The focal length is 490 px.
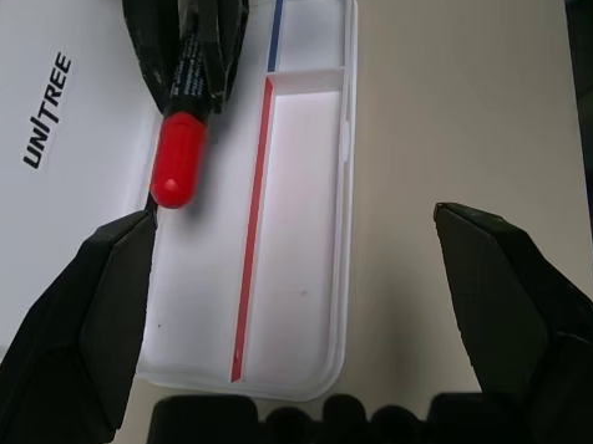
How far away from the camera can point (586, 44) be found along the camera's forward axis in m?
1.077

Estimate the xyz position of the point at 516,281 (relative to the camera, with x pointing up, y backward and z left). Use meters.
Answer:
(-0.010, -0.089, -0.038)

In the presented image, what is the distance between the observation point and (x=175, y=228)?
0.209m

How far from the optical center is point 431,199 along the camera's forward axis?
201 millimetres

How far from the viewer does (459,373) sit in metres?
0.176

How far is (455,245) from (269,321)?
9.3 centimetres

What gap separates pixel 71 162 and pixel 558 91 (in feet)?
0.665

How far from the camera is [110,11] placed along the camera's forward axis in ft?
0.716

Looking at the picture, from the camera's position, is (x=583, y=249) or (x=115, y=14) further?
(x=115, y=14)

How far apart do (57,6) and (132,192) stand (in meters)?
0.085

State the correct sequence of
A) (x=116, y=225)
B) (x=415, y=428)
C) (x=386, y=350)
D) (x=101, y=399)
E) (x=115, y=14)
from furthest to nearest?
(x=115, y=14)
(x=386, y=350)
(x=116, y=225)
(x=101, y=399)
(x=415, y=428)

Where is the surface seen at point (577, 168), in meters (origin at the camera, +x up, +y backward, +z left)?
(0.021, -0.196, -0.108)

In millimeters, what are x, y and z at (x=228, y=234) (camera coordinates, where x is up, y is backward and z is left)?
(-5, -204, 29)

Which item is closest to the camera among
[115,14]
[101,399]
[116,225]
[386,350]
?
[101,399]

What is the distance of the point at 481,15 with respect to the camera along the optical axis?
0.756 feet

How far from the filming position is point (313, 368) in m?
0.181

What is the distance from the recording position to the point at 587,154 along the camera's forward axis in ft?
1.283

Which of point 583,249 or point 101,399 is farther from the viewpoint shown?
point 583,249

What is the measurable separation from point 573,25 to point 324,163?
1137 mm

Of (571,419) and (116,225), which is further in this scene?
(116,225)

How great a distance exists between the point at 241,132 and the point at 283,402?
0.117 meters

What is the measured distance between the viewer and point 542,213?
0.631 feet

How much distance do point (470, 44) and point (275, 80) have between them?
0.089 m
